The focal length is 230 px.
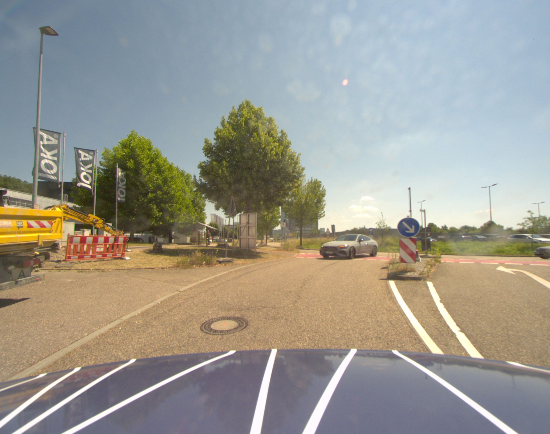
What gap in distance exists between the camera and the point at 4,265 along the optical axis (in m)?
4.71

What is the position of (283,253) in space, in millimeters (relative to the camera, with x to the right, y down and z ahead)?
(679, 3028, 19418)

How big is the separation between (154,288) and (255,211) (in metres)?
15.5

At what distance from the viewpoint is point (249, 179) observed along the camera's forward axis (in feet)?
44.4

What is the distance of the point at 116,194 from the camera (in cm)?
2146

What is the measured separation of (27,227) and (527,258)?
3317 cm

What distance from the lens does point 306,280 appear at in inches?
322

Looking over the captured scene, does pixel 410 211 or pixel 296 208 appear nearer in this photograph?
pixel 410 211

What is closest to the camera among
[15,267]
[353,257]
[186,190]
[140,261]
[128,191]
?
[15,267]

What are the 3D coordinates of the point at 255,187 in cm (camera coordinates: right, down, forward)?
(-119, -176, 1442)

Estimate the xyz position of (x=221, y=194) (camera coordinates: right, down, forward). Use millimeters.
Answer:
(-3316, -1377, 14639)

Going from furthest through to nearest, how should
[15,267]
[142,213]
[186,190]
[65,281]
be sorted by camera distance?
[186,190] > [142,213] > [65,281] > [15,267]

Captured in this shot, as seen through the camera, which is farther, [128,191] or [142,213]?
[128,191]

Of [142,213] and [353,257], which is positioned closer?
[353,257]

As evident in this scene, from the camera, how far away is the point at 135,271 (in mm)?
8235

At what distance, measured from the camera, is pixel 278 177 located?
14.5 metres

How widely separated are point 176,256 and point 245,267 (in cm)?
499

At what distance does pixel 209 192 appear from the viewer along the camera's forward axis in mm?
15813

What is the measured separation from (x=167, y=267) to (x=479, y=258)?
28117 mm

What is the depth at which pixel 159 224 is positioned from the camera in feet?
73.9

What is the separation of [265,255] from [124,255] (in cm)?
789

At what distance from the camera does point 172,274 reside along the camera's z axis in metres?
8.41

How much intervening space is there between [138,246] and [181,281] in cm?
1338
